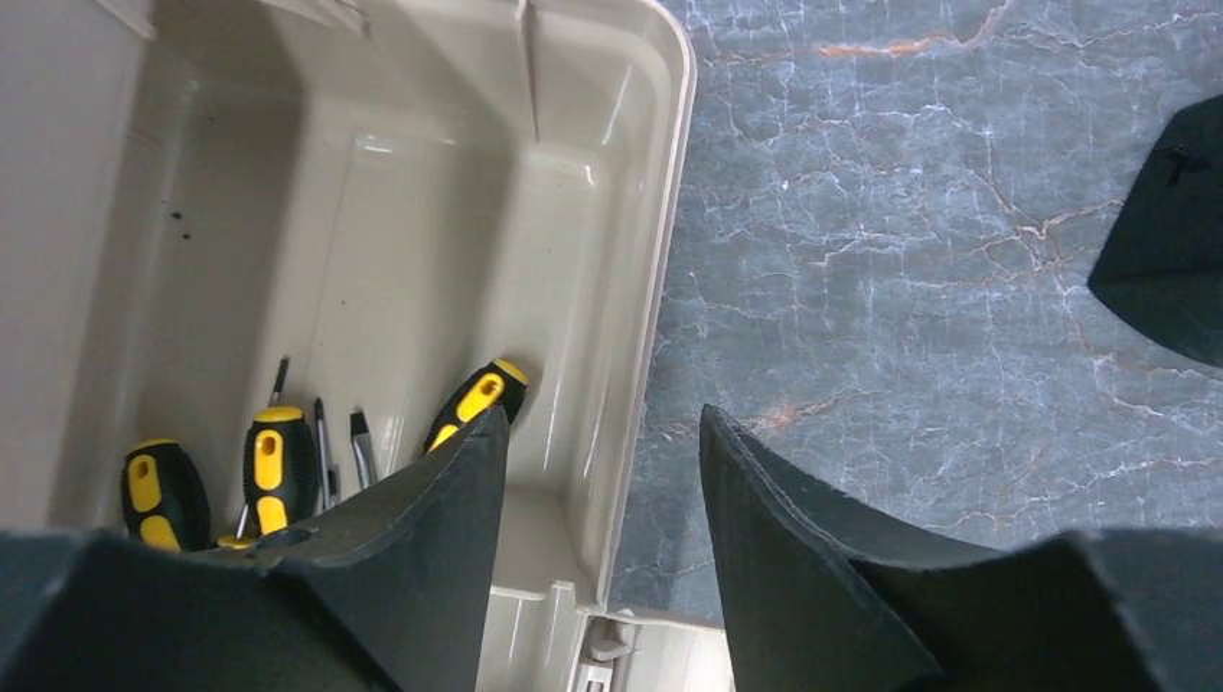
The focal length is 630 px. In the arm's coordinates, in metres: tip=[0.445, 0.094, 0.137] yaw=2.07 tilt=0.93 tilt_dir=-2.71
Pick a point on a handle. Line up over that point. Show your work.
Handle: pixel (277, 457)
Spot straight below the gripper: (584, 399)
Offset right in the image ≈ -0.121 m
Offset up in the image ≈ -0.022 m
Image right, in the arm's axes = (cos(yaw), sin(yaw)) = (cos(2.07), sin(2.07)) = (-0.479, 0.878)
Image up, in the arm's axes = (-sin(yaw), cos(yaw)) = (-0.878, -0.479)
Move = offset right * image right + offset up * image up = -0.121 * (-0.479, 0.878) + (-0.022) * (-0.878, -0.479) = (0.077, -0.096) m
Target = tip + move = (0.445, 0.094) + (0.077, -0.096) = (0.522, -0.002) m
Length of the move = sqrt(0.077^2 + (-0.096)^2) = 0.123 m
Lined up before the move (within 0.02 m)? 0.123 >= 0.02, so no
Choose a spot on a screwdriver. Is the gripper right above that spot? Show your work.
Screwdriver: pixel (168, 518)
Spot straight below the gripper: (584, 399)
Offset right in the image ≈ -0.162 m
Offset up in the image ≈ -0.045 m
Image right, in the arm's axes = (cos(yaw), sin(yaw)) = (cos(2.07), sin(2.07)) = (-0.479, 0.878)
Image up, in the arm's axes = (-sin(yaw), cos(yaw)) = (-0.878, -0.479)
Move = offset right * image right + offset up * image up = -0.162 * (-0.479, 0.878) + (-0.045) * (-0.878, -0.479) = (0.117, -0.121) m
Target = tip + move = (0.445, 0.094) + (0.117, -0.121) = (0.562, -0.027) m
Length of the move = sqrt(0.117^2 + (-0.121)^2) = 0.168 m
Lined up (within 0.02 m)? 0.168 >= 0.02, so no
